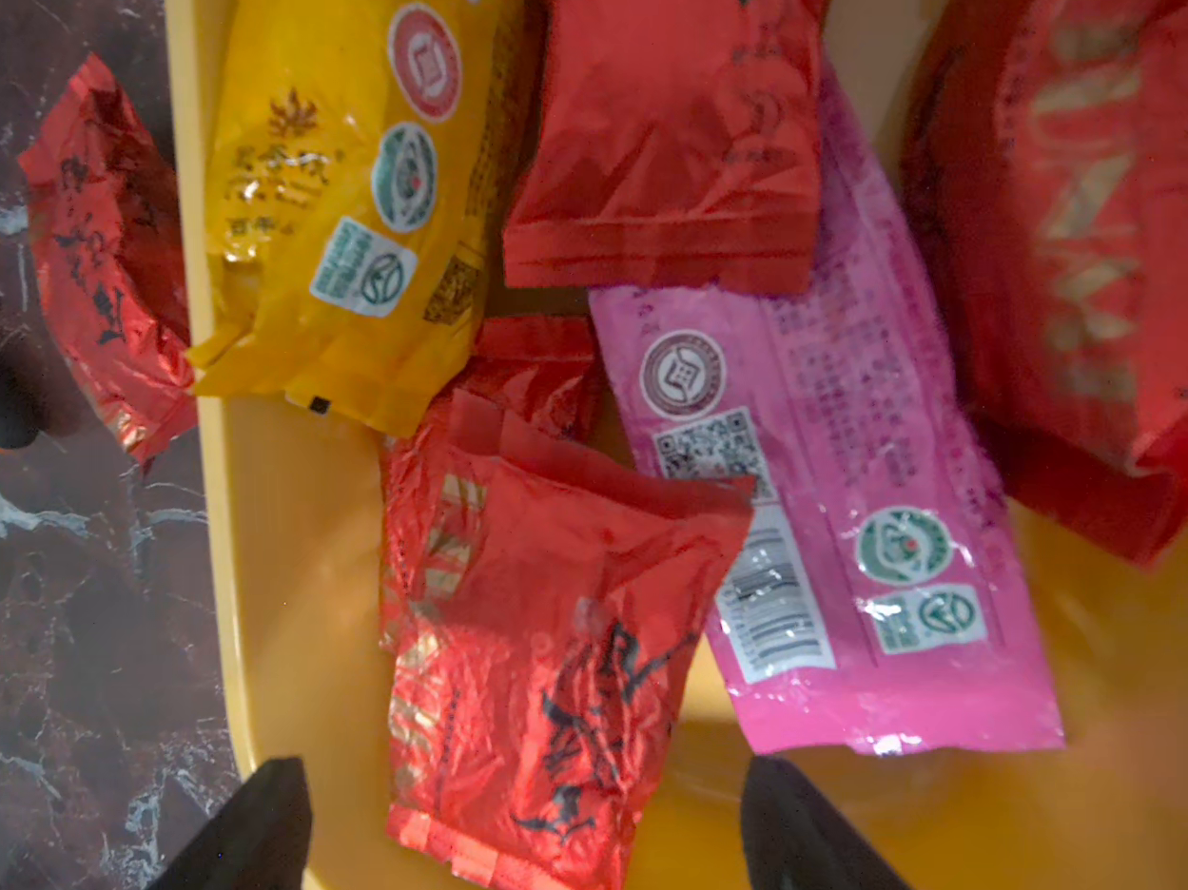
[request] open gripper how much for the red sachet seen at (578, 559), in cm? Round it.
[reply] About 5 cm.
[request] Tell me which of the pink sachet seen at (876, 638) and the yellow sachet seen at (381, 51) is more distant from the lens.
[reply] That would be the pink sachet.
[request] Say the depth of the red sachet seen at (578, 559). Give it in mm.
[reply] Its depth is about 109 mm.
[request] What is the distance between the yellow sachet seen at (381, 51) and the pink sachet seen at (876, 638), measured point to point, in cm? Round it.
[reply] About 12 cm.
